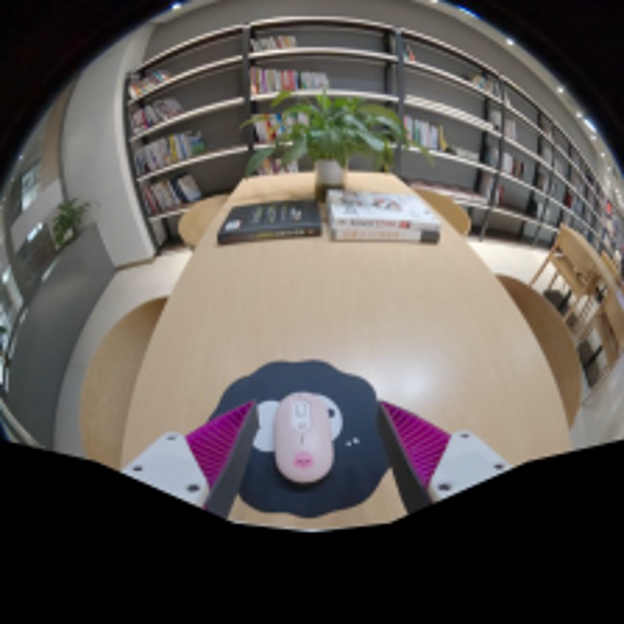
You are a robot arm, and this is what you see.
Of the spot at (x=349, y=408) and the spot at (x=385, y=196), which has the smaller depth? the spot at (x=349, y=408)
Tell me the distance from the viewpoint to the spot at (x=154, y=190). 165.9cm
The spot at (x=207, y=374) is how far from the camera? 30.5cm
